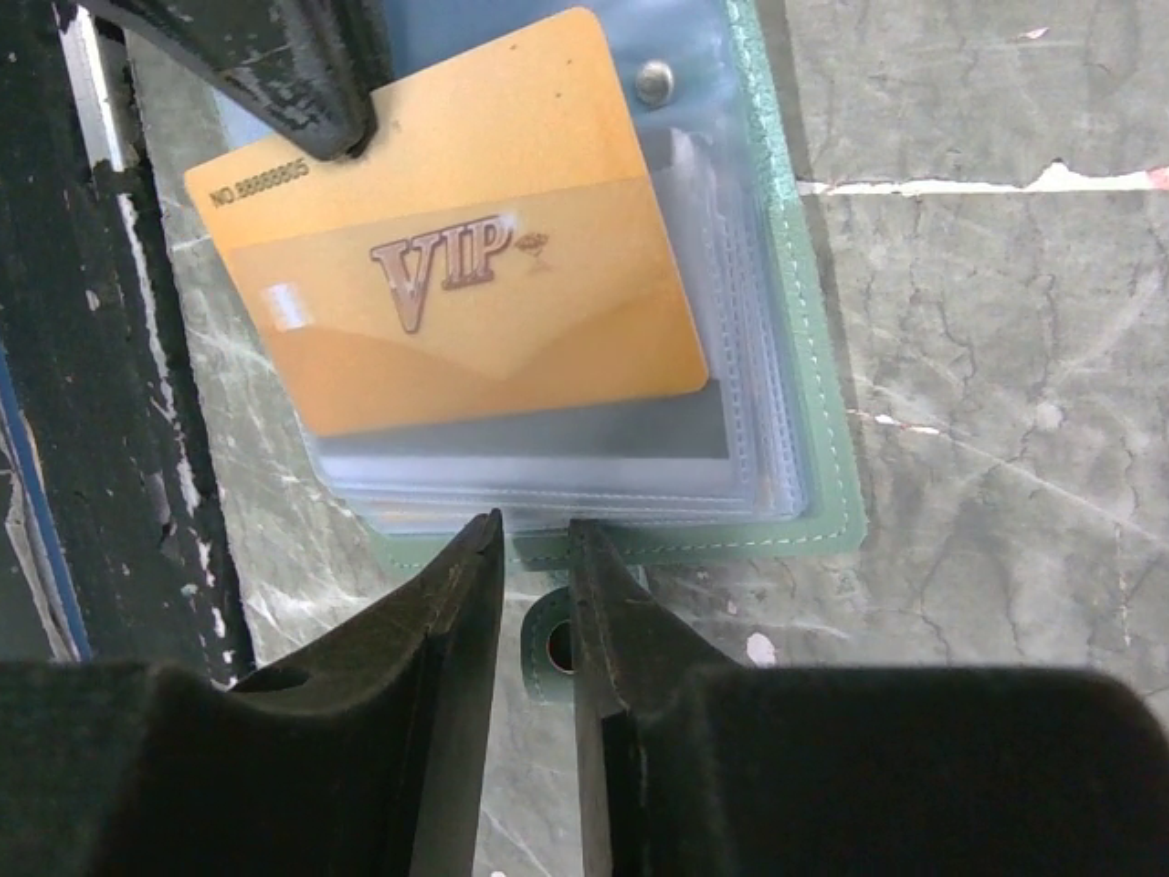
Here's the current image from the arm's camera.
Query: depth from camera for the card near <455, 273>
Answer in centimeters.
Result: The card near <455, 273> sits about 12.4 cm away.
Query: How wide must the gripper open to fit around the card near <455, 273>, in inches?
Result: About 2.1 in.
